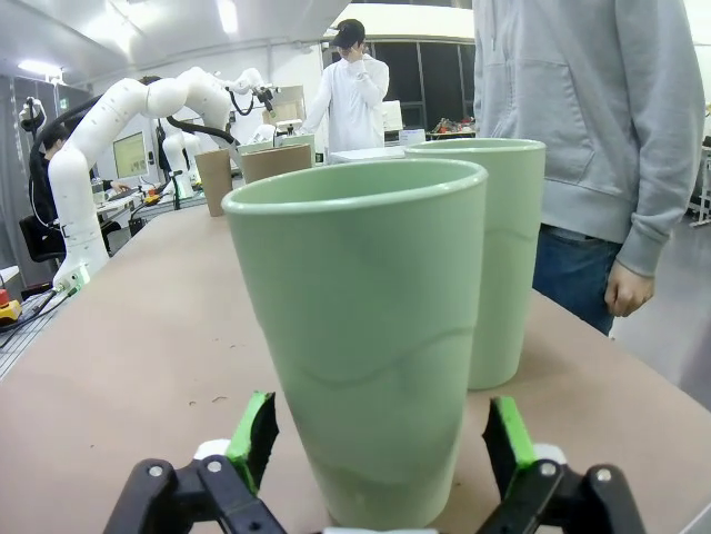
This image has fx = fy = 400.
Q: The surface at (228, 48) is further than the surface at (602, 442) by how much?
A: 5.16 m
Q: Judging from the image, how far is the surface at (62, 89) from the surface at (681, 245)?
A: 7.91 m
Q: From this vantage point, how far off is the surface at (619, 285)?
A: 0.54 m
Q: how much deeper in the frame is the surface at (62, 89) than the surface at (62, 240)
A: 1.83 m
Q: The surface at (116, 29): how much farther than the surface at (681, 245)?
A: 0.73 m
